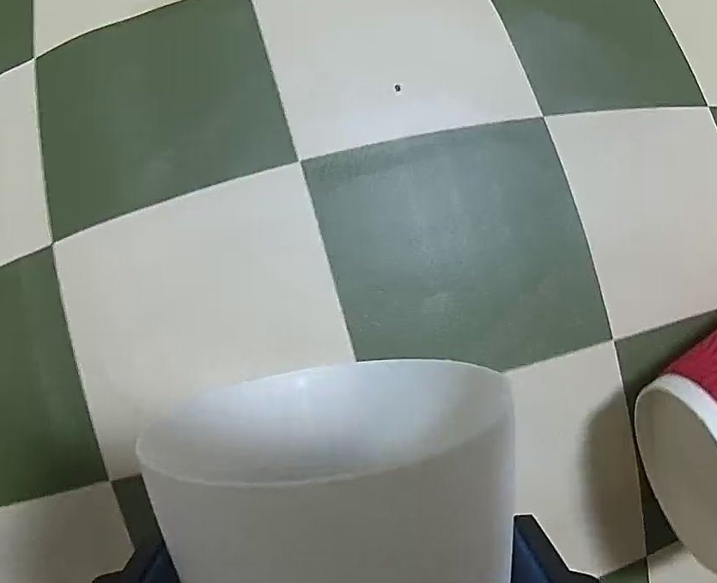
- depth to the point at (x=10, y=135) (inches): 5.9
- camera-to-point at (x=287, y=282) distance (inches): 5.9
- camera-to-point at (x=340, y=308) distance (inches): 5.9
